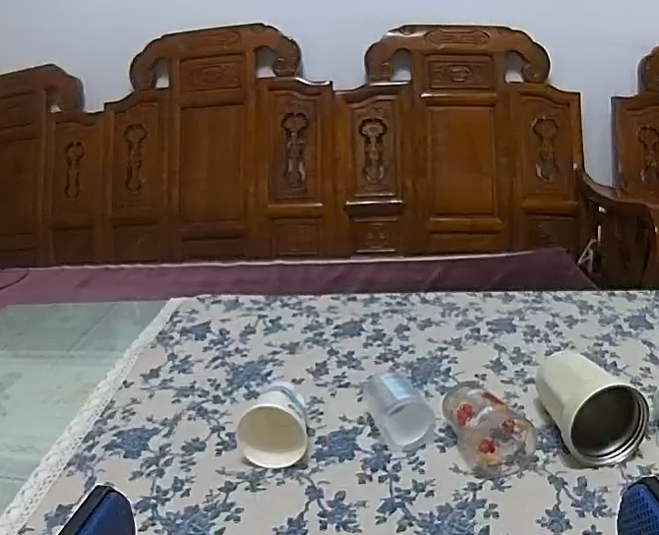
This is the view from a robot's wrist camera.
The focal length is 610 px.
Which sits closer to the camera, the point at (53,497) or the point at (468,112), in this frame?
The point at (53,497).
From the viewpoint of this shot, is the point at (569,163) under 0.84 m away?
No.
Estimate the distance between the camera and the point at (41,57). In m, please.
Approximately 1.77 m.
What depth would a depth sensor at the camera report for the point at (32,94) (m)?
Approximately 1.77 m.
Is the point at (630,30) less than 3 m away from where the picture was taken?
Yes.
